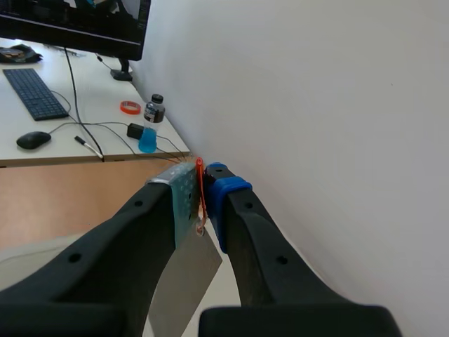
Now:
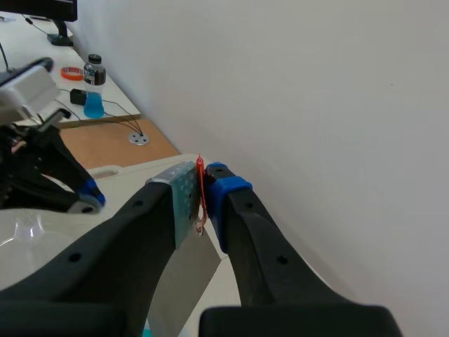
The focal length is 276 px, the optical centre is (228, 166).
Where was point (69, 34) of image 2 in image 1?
[130, 70]
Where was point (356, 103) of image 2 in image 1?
[438, 174]
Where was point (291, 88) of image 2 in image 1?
[360, 149]
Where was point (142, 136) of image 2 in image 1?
hidden
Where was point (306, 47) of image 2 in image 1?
[381, 110]
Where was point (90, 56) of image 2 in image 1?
[153, 96]
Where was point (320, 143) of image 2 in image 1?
[390, 209]
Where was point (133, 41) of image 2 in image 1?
[192, 82]
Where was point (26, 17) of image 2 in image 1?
[97, 56]
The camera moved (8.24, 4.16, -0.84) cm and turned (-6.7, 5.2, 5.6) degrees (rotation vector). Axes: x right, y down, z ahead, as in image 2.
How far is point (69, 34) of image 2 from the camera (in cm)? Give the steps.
Same point in image 1: (130, 70)
Lens distortion: small
Corrected for the turn = (130, 70) rotated by (6.7, -5.2, -5.6) degrees = (84, 40)
Disparity in x = 84 - 69 = 15 px
Pixels from centre = 84 - 228 = -144 px
Depth = (focal length · move right - pixels from centre · move ahead) / disparity = (276 · 8.24 - (-144) · (-0.84)) / 15 = (2274.24 - 120.96) / 15 = 2153.28 / 15 = 143.6 cm
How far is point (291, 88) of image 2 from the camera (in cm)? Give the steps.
Same point in image 1: (360, 149)
Lens distortion: small
Corrected for the turn = (360, 149) rotated by (6.7, -5.2, -5.6) degrees = (329, 106)
Disparity in x = 329 - 291 = 38 px
Pixels from centre = 329 - 228 = 101 px
Depth = (focal length · move right - pixels from centre · move ahead) / disparity = (276 · 8.24 - 101 · (-0.84)) / 38 = (2274.24 - (-84.84)) / 38 = 2359.08 / 38 = 62.1 cm
